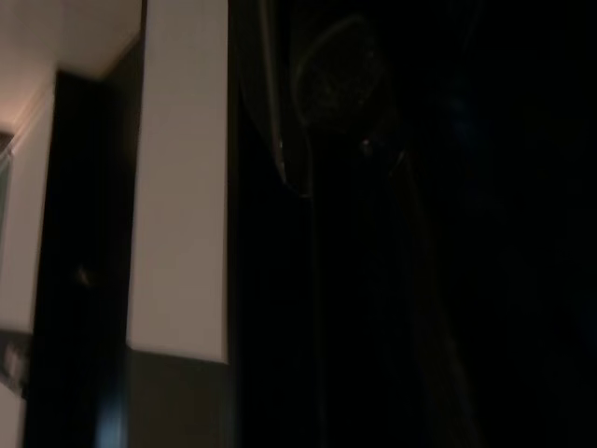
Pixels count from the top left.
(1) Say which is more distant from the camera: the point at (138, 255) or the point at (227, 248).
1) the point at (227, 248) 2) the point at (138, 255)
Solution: 2
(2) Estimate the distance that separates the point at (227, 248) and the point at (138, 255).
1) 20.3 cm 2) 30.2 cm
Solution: 2
